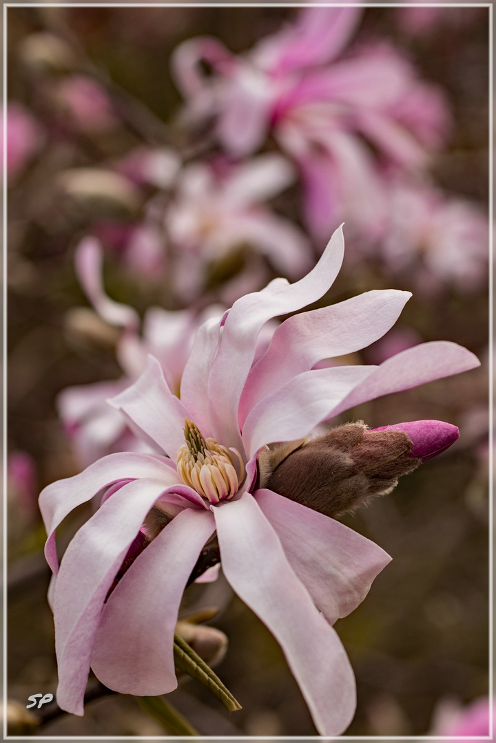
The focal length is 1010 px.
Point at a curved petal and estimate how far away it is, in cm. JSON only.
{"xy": [286, 613], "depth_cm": 15.8}
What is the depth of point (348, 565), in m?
0.169
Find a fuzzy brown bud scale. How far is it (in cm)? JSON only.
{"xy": [339, 468], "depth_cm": 17.4}
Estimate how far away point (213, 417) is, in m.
0.191
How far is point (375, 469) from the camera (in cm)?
17.4
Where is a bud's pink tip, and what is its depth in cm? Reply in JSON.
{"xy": [426, 436], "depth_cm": 17.8}
